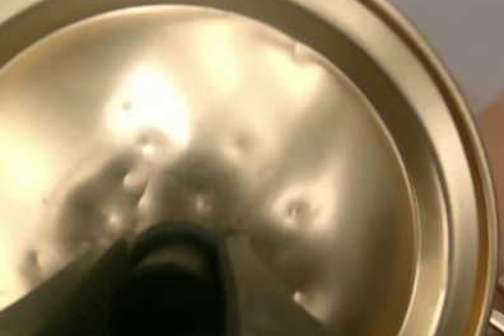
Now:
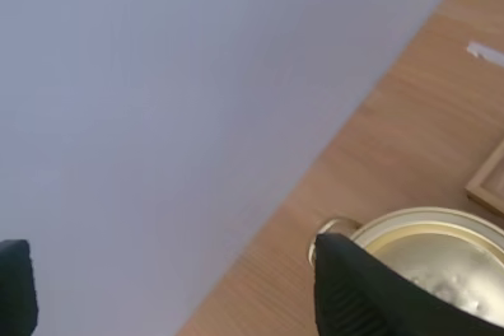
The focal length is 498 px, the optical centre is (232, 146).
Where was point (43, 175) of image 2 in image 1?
hidden
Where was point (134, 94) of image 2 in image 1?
hidden
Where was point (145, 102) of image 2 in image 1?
hidden
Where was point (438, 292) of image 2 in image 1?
out of view
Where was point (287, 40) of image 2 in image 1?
hidden
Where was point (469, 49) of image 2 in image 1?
out of view
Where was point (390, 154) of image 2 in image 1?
hidden
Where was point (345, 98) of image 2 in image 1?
hidden
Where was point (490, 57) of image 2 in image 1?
out of view
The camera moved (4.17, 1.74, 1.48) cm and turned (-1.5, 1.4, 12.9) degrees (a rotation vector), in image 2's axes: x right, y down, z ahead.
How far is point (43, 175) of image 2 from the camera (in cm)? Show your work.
Same point in image 1: hidden, so can't triangulate
Depth by eye ≈ 32.8 cm
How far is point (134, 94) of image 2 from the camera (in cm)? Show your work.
Same point in image 1: hidden, so can't triangulate
Depth by eye ≈ 34.1 cm
